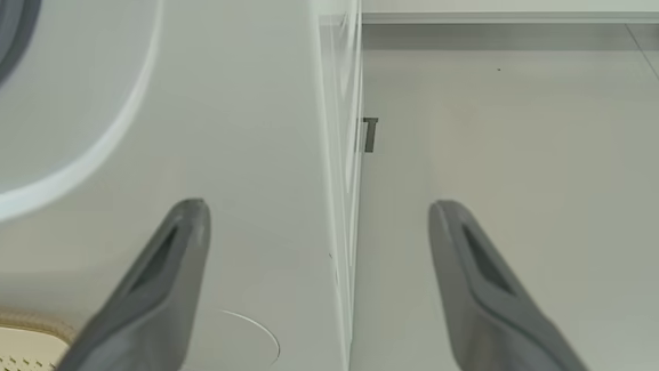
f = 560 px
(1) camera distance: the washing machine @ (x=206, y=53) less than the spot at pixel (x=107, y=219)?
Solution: Yep.
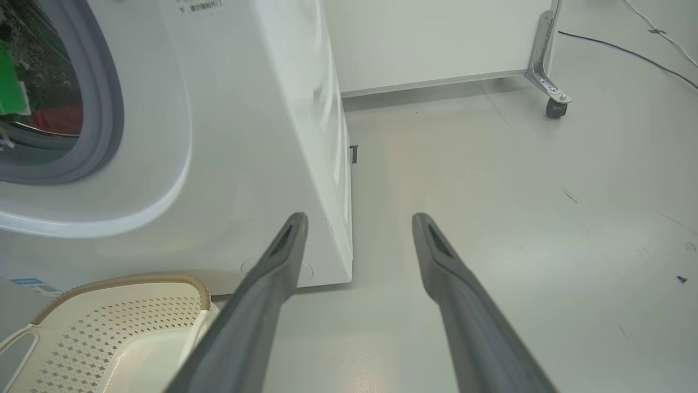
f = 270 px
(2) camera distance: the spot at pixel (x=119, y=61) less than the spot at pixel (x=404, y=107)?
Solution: Yep.
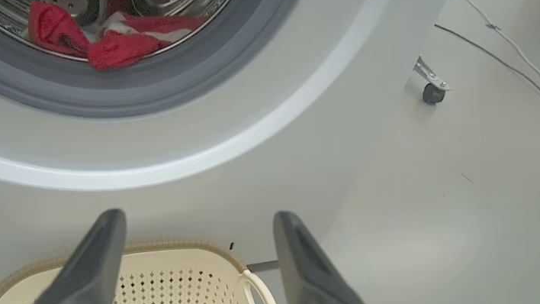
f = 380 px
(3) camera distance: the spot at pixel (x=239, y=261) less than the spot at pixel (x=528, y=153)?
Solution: Yep.
